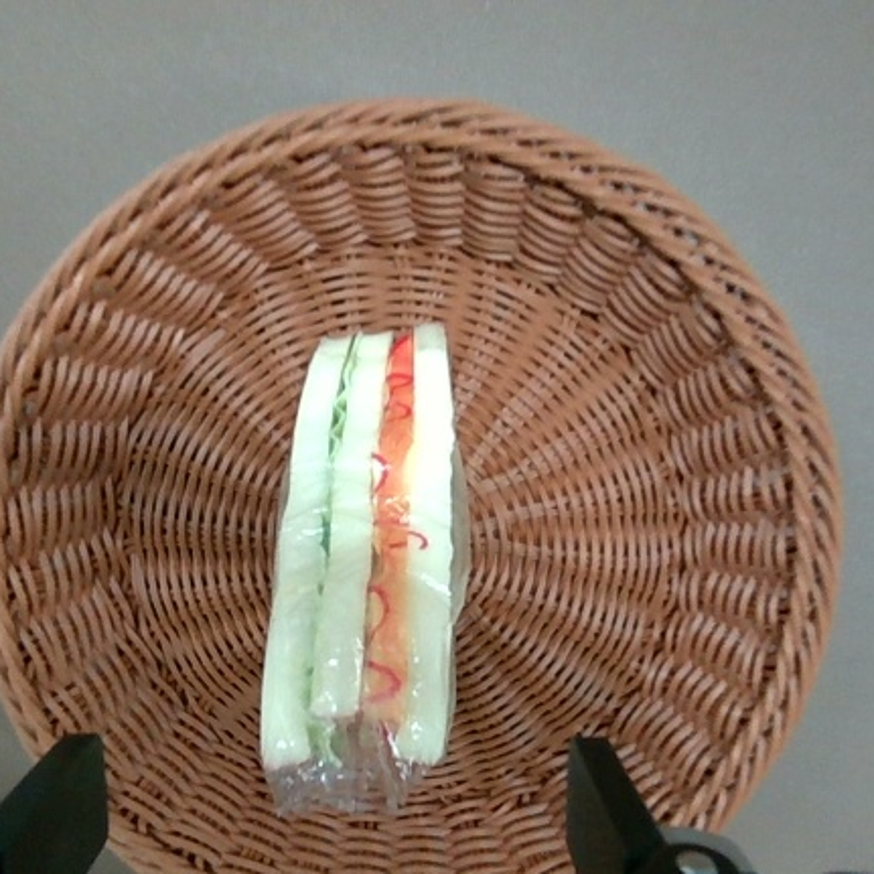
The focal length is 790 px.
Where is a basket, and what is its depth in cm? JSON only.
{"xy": [645, 441], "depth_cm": 29.5}
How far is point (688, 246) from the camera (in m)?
0.242
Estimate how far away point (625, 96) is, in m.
0.290
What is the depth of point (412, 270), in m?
0.288
